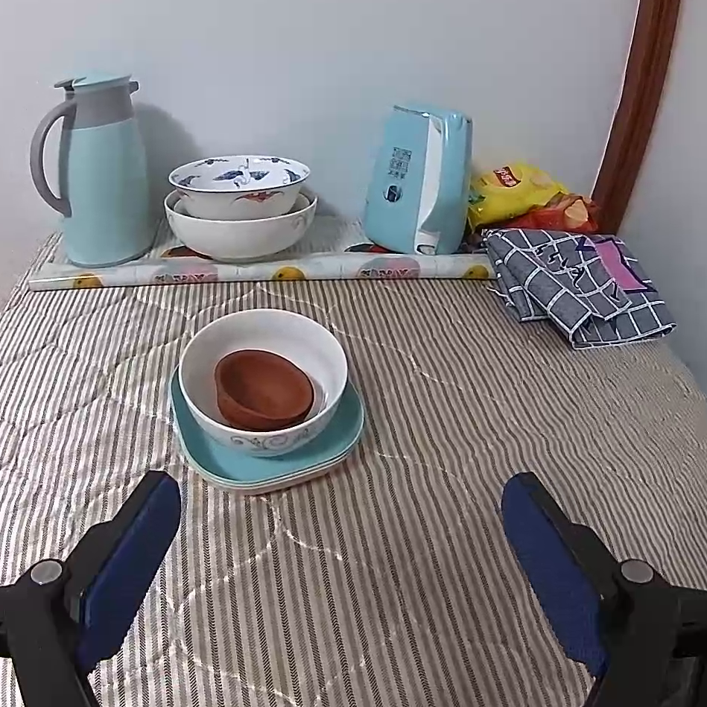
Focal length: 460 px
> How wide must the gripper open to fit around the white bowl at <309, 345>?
Around 120 mm.
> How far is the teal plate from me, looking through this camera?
Around 321 mm.
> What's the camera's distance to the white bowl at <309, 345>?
Around 360 mm.
